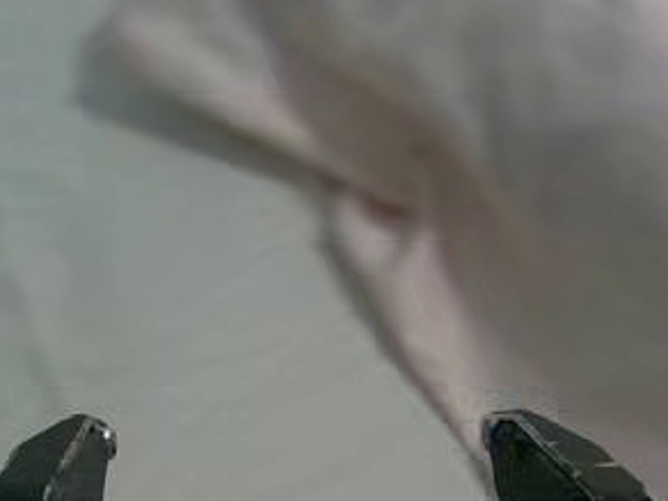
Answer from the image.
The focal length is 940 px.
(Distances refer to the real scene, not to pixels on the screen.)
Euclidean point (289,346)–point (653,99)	7.3 inches
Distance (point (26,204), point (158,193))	2.9 inches
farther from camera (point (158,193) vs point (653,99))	point (158,193)
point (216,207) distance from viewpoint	19.1 inches
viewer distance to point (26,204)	19.6 inches
